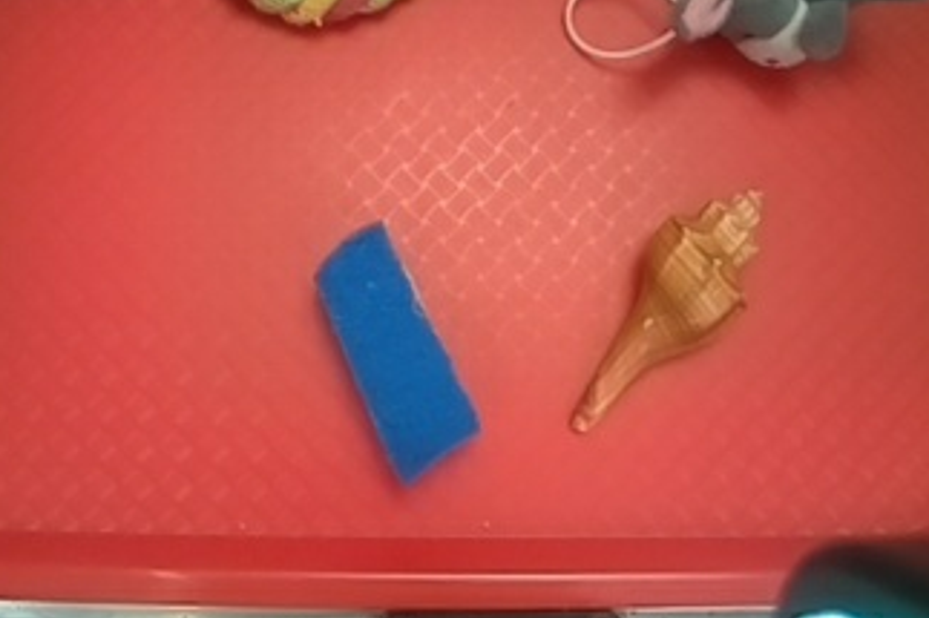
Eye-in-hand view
With the camera turned upside down around its lens axis, which side of the sponge would the seashell be on, right or left?
Answer: Left
If a sorter got both items wrong, which would it have put in the 'small' bin: the tray near (x=99, y=435) or the sponge?
Answer: The tray
If both were equally far from the lens, would the tray near (x=99, y=435) block less of the view behind it than the sponge?
Answer: No
To tow the sponge over to the seashell, which way should the robot drag it, left or right?
Answer: Right
